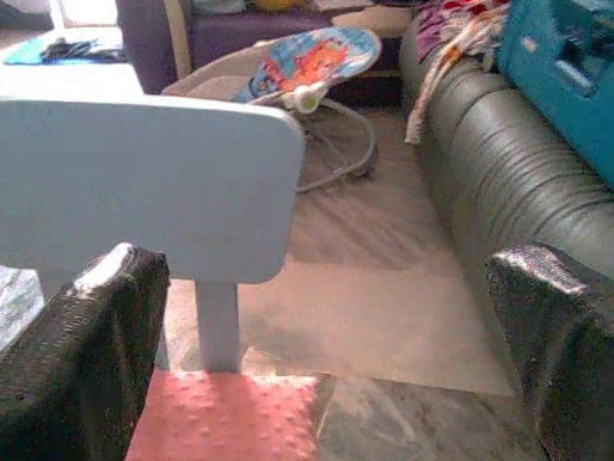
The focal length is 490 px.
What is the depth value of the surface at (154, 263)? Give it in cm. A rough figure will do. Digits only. 9
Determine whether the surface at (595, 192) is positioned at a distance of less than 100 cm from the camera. Yep
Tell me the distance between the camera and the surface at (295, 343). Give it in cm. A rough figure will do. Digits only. 100
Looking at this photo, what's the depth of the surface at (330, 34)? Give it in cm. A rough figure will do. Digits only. 149
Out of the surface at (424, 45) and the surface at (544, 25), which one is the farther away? surface at (424, 45)
